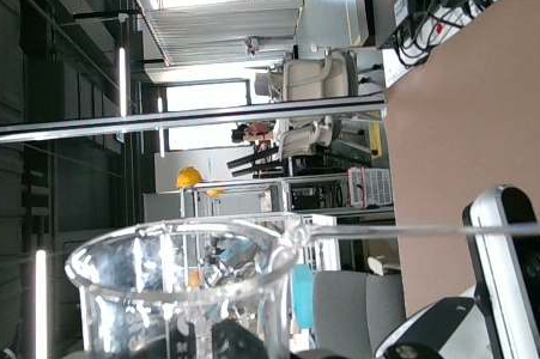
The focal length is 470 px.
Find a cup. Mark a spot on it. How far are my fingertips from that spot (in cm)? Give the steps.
Where the fingertips would meet: pixel (208, 320), depth ≈ 16.4 cm
Cup: pixel (186, 308), depth ≈ 9.5 cm
Forward = object depth − fingertip depth = 9.5 − 16.4 = -6.9 cm
Right of the fingertips ≈ 0.0 cm
Down from the fingertips ≈ -2.7 cm
Total distance = √(forward² + right² + down²) = √((-6.9)² + 0.0² + (-2.7)²) = 7.4 cm
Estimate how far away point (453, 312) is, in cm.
35.0
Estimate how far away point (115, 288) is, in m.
0.099
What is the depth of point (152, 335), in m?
0.097
